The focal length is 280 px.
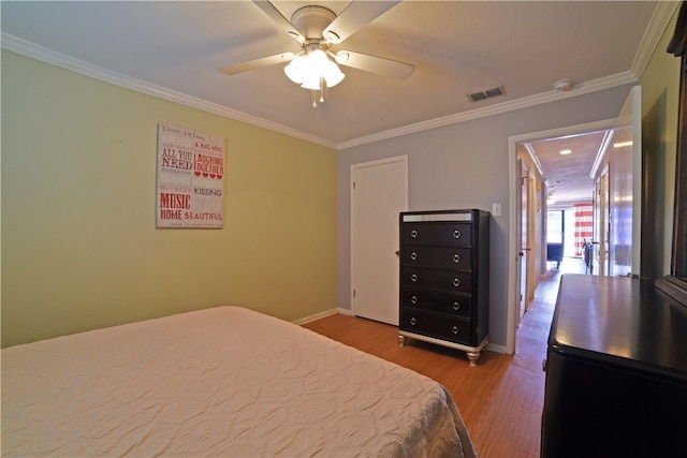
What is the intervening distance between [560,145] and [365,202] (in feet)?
8.26

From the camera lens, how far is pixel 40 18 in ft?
5.01

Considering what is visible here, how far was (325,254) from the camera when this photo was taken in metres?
3.70

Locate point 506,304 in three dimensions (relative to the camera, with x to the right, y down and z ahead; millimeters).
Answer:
(1504, 695, 2607)

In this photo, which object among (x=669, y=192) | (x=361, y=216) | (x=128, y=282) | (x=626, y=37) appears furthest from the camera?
(x=361, y=216)

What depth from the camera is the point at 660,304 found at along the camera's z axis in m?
0.93

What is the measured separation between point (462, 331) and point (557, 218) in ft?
35.1

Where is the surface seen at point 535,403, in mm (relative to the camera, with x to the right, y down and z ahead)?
(1284, 1172, 1889)

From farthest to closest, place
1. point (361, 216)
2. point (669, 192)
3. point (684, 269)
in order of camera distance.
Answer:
1. point (361, 216)
2. point (669, 192)
3. point (684, 269)

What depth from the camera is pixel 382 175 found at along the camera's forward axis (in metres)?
3.47

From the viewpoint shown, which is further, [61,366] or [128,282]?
[128,282]

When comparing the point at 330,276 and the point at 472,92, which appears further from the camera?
the point at 330,276

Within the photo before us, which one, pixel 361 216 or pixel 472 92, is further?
pixel 361 216

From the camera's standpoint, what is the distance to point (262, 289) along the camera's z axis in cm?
297

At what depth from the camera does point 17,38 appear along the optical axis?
65.8 inches

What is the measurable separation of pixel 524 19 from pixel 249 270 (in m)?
2.81

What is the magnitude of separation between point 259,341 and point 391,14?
184 cm

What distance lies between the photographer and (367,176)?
142 inches

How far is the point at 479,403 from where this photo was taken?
1.90 metres

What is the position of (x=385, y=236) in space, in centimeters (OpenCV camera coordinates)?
(52, 9, 346)

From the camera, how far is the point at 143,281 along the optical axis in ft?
7.16

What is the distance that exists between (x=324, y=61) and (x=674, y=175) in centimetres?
174

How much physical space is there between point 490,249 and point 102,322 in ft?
10.6
